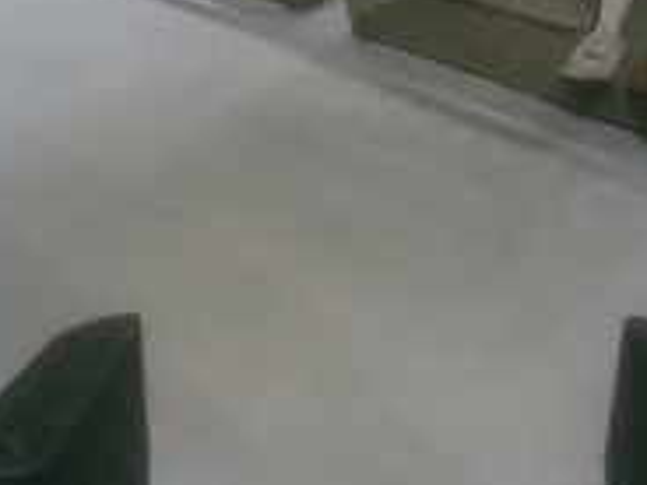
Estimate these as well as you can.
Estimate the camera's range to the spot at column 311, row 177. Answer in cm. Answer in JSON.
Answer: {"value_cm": 27.5}
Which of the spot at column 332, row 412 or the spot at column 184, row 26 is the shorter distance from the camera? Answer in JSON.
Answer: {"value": "spot at column 332, row 412"}
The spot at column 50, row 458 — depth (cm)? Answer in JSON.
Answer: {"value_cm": 6.6}
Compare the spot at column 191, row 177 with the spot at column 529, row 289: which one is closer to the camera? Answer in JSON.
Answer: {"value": "spot at column 529, row 289"}
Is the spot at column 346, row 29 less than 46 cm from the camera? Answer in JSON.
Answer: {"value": true}
